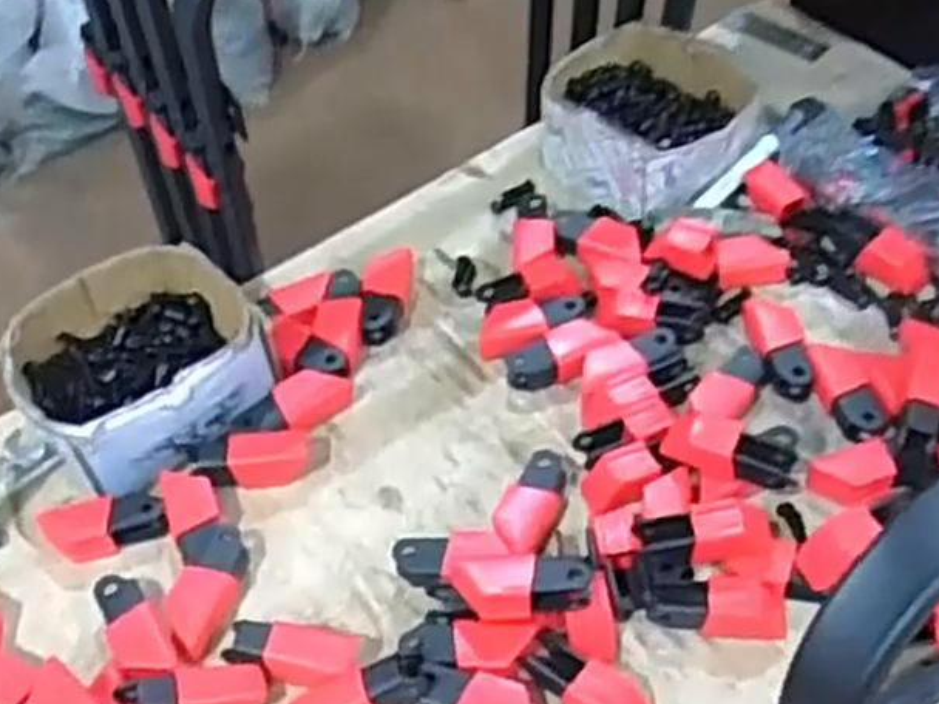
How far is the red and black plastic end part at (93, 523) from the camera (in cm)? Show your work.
Opposite edges: (43, 540), (164, 513)
Actual span ≈ 8.5 cm
Span in the image = √((164 - 43)² + (540 - 513)²) = 124 px
Focal length ≈ 1180 px
Distance from the camera = focal length · actual span / span in the image = 1180 · 8.5 / 124 = 80.9 cm
